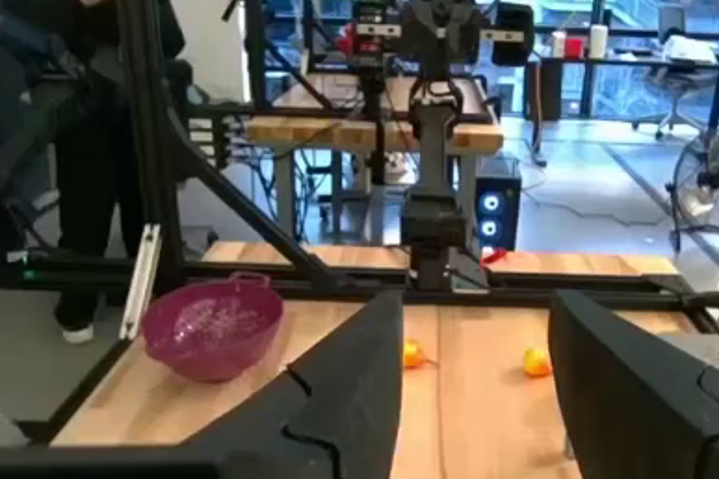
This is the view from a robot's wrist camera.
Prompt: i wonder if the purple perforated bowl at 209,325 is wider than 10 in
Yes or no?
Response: No.

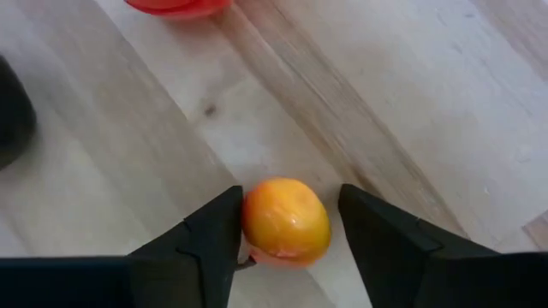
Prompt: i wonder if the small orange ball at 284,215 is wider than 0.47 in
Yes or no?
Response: Yes.

